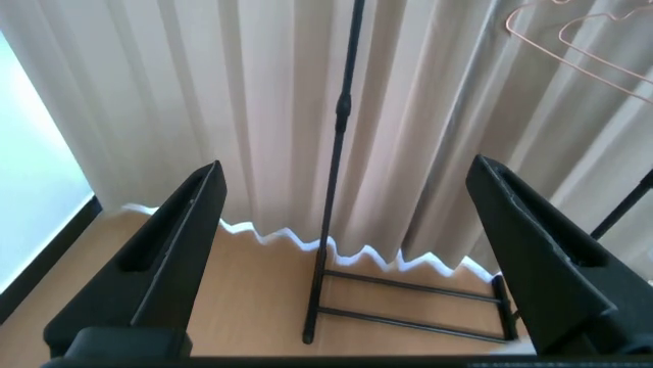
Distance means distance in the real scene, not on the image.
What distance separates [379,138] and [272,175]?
1.419 ft

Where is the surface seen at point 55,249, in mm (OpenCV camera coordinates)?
(-1098, 267, 1349)

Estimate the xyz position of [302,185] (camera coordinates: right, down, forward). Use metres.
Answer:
(-0.082, 0.003, 1.251)

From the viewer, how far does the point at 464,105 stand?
0.92 m

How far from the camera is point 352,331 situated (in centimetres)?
122.0

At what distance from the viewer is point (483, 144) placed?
41.26 inches

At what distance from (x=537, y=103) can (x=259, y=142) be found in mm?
825

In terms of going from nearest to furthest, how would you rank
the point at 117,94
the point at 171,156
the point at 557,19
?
the point at 557,19, the point at 117,94, the point at 171,156

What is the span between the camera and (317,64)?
3.006 feet

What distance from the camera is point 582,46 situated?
77.4 centimetres

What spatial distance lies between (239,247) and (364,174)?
0.69 meters

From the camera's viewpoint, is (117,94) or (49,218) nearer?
(117,94)

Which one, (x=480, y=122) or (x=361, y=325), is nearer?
(x=480, y=122)

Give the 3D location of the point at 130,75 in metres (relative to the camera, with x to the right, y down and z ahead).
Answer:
(-0.616, -0.347, 1.051)

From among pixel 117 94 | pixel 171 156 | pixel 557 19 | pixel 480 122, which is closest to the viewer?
pixel 557 19

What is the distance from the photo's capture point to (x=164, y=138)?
1222 mm

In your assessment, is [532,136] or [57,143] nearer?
[532,136]

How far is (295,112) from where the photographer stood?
1050 mm

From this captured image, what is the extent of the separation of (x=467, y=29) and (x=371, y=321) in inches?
39.87

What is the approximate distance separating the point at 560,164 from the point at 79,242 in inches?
73.43

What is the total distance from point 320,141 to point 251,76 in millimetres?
292

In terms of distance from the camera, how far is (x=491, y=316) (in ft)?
4.29

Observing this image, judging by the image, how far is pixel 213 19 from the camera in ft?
2.94
